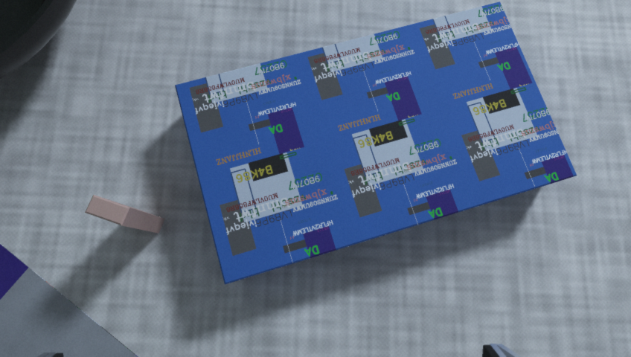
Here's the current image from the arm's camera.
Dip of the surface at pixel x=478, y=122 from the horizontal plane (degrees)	0°
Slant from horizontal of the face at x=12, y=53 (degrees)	84°
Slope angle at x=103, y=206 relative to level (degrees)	0°
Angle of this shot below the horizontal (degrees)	78°
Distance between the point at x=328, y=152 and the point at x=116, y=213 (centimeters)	11.5 cm
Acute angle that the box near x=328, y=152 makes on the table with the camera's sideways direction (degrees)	17°
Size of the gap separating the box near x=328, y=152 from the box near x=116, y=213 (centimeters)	3.2 cm
